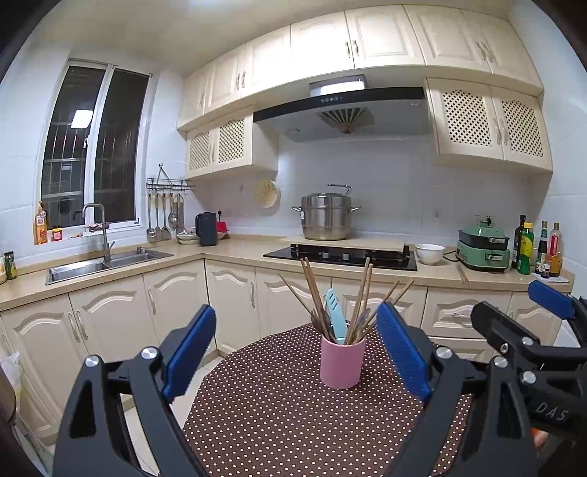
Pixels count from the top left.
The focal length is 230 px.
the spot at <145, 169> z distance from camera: 140.4 cm.
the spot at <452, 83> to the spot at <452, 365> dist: 134.1 cm.
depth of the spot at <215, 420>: 27.5 cm.
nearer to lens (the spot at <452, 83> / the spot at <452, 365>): The spot at <452, 365>.
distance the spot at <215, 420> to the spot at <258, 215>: 162.7 cm.
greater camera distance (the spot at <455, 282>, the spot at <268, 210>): The spot at <268, 210>.
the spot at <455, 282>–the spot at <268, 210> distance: 139.5 cm.
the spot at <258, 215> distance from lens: 180.3 cm.
